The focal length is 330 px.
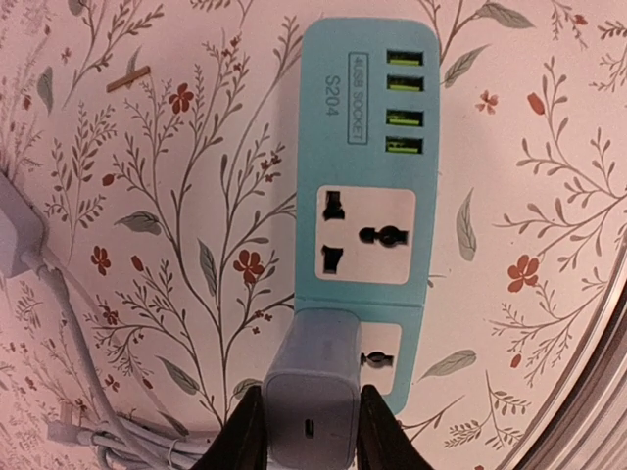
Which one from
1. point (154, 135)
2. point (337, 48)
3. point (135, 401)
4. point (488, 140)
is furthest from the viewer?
point (135, 401)

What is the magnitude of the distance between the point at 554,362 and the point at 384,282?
0.12 meters

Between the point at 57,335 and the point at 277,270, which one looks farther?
the point at 57,335

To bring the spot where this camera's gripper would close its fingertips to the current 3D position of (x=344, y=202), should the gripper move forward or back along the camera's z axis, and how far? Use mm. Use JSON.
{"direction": "forward", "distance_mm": 21}

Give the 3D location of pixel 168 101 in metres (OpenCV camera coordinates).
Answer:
(-0.070, -0.064, 0.147)

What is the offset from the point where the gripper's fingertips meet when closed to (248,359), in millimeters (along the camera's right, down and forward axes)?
(-33, 16, 73)

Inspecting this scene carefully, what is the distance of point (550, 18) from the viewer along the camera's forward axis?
0.11 metres

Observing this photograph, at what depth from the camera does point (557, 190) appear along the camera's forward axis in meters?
0.13

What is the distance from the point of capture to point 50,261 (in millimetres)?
180

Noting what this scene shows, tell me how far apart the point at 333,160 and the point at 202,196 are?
7.3 cm

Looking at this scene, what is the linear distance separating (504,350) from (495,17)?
163 mm

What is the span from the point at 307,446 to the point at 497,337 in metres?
0.11

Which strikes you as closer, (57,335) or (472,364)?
(472,364)

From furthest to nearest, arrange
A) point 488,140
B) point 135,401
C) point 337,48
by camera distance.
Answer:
1. point 135,401
2. point 488,140
3. point 337,48

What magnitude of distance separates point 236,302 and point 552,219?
0.521 feet

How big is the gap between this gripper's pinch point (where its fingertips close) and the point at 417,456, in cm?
4.2

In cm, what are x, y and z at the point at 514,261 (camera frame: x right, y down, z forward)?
(9.5, 1.5, 13.6)

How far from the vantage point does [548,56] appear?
0.12 meters

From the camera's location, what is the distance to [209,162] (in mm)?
150

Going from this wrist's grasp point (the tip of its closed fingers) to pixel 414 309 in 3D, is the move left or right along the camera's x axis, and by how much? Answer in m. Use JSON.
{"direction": "right", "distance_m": 0.038}

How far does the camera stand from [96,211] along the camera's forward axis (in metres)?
0.17

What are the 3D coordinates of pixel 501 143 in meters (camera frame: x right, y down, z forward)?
(0.084, -0.038, 0.128)

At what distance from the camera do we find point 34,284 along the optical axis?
0.19 m

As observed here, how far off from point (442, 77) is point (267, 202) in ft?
0.31

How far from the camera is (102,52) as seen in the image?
0.15 metres

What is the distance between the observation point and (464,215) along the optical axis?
0.14m

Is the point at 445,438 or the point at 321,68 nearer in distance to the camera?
the point at 321,68
